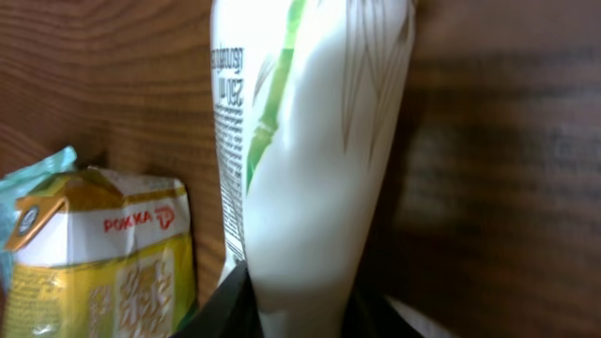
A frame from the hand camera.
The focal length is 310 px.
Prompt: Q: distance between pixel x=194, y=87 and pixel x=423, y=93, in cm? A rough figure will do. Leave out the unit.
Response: 9

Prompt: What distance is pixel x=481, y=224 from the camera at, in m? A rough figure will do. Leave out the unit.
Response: 0.09

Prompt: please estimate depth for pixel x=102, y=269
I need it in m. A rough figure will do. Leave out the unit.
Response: 0.10

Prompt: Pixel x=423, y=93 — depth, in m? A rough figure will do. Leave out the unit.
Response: 0.09

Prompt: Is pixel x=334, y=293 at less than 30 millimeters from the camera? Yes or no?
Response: no

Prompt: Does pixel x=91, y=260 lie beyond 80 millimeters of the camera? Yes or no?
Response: yes

